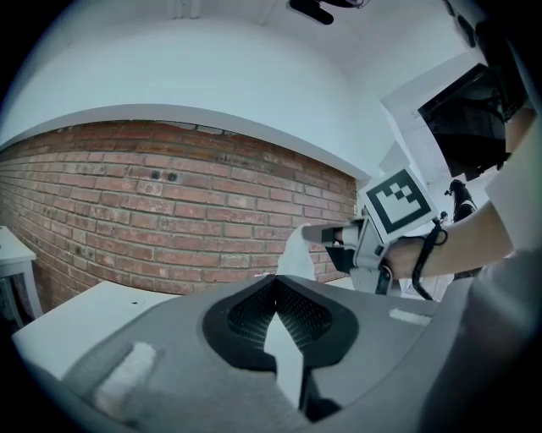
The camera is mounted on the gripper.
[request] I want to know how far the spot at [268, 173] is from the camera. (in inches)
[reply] 21.6
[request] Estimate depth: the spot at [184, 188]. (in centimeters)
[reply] 40.9
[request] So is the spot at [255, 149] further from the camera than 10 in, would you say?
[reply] yep
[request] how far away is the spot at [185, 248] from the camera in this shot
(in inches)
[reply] 15.5
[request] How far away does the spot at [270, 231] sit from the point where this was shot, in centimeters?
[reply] 52.8
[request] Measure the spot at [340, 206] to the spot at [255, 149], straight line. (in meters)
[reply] 0.569
